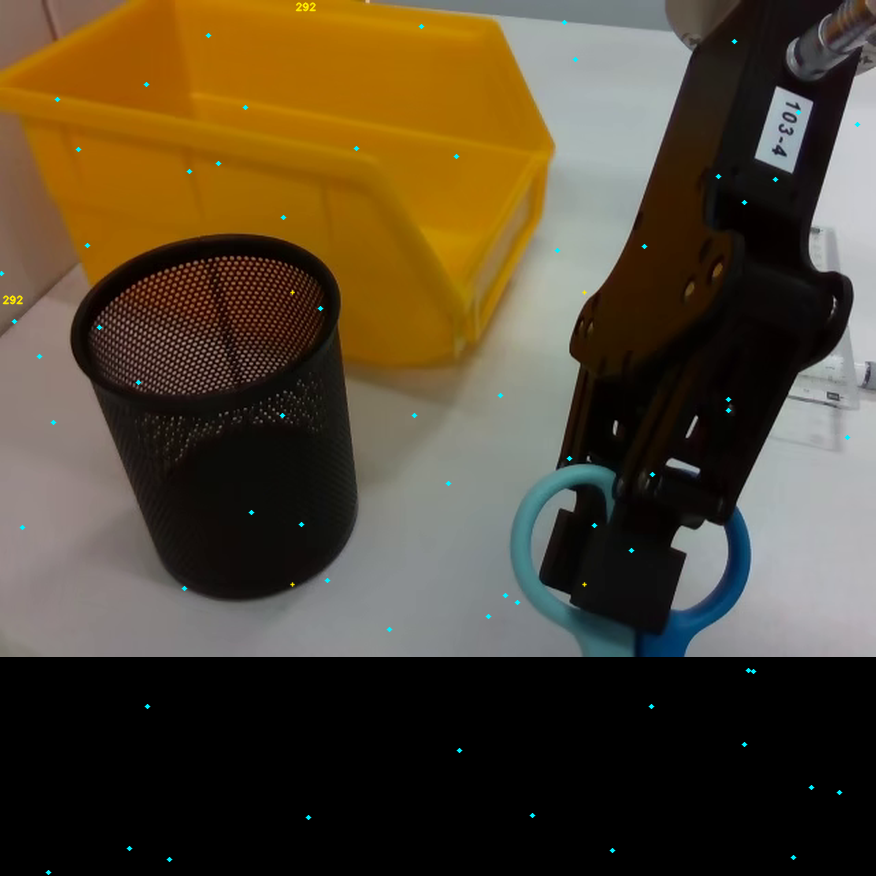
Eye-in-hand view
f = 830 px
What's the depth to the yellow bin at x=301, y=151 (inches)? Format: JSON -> {"result_in": 12}
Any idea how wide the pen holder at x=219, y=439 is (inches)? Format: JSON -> {"result_in": 3}
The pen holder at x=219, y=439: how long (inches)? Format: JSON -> {"result_in": 5}
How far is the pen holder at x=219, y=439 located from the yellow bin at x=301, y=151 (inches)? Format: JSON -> {"result_in": 5}
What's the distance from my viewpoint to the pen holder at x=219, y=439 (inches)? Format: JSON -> {"result_in": 10}
